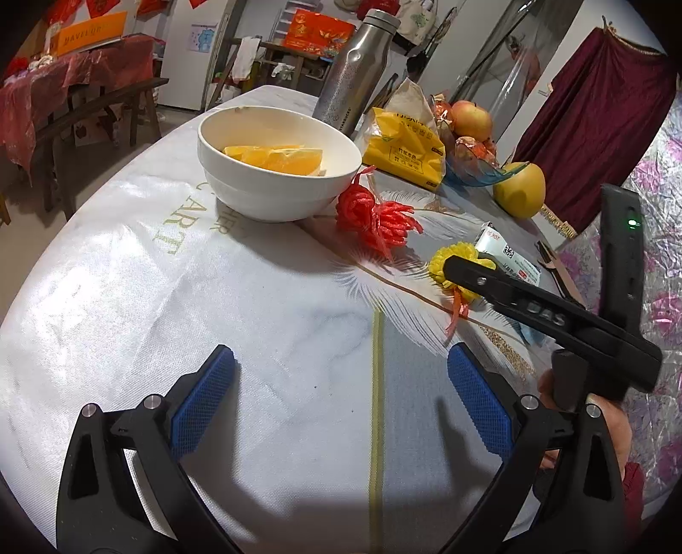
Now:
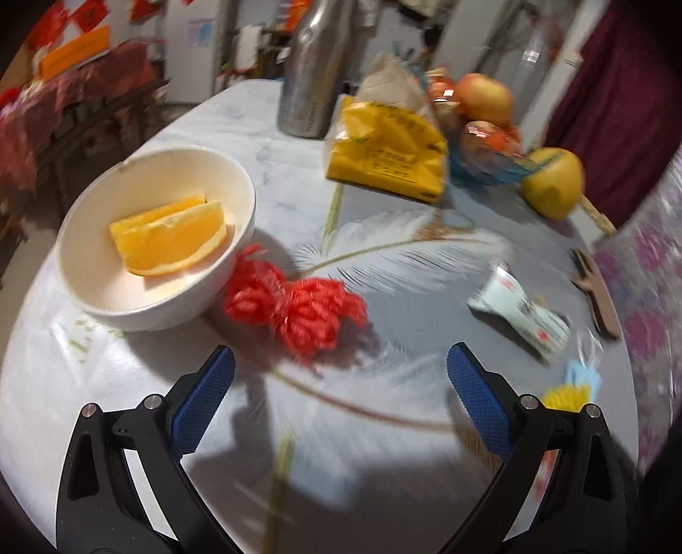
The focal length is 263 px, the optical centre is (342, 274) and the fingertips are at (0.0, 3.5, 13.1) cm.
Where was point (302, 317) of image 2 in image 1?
[387, 221]
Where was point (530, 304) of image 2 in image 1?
[512, 252]
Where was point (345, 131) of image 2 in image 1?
[379, 130]
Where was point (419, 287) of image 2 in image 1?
[435, 236]
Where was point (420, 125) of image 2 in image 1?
[428, 133]
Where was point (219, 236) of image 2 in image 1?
[317, 173]
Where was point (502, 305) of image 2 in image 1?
[492, 249]
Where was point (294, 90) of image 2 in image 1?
[333, 97]
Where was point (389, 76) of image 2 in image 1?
[410, 97]
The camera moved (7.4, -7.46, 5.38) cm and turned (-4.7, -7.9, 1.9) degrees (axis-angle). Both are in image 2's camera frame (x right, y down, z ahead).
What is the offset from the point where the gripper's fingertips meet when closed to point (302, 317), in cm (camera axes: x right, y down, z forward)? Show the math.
In image 1: (387, 221)
Lens distortion: small
Without the rotation = (387, 221) rotated by (4.7, 7.9, -1.9) degrees = (425, 194)
Parallax in x = 425 − 302 = 123 px
Pixels from centre = 425 − 342 = 83 px
Depth = (focal length × move right − pixels from centre × move ahead) / parallax = (263 × 7.4 − 83 × 5.38) / 123 = (1946.2 − 446.54) / 123 = 1499.66 / 123 = 12.2 cm
Right of the camera = (x − centre x) × depth / focal length = (302 − 342) × 12.2 / 263 = -1.9 cm
Down from the camera = (y − centre y) × depth / focal length = (317 − 274) × 12.2 / 263 = 2.0 cm
From the fingertips = (right, down, depth) − fingertips = (-1.9, 2.0, 12.2) − (0.0, 3.5, 13.1) = (-1.9, -1.5, -0.9) cm
Between the fingers? maybe
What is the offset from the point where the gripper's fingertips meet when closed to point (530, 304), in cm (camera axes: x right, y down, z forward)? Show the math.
In image 1: (512, 252)
Lens distortion: too large to triangulate
Depth by eye ≈ 15.8 cm
Right of the camera ≈ 14.1 cm
Down from the camera ≈ 2.3 cm
From the fingertips = (right, down, depth) − fingertips = (14.1, 2.3, 15.8) − (0.0, 3.5, 13.1) = (14.1, -1.2, 2.7) cm
Between the fingers? no
